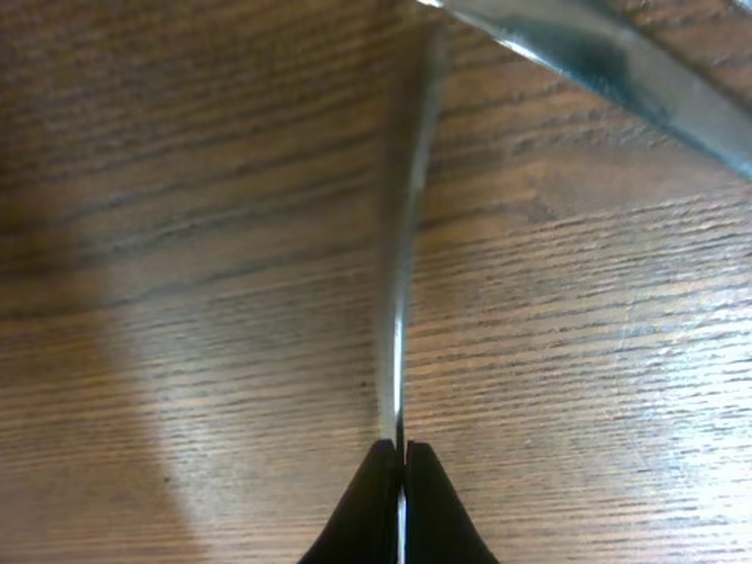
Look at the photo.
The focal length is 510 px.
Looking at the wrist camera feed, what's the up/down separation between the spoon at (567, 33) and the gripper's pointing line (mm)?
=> Jog 73 mm up.
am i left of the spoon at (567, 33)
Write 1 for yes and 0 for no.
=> 1
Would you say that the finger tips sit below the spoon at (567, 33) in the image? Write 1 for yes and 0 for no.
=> 1.
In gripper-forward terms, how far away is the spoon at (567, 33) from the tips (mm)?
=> About 18 mm.
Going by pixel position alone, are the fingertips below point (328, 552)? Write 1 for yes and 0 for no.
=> 0.
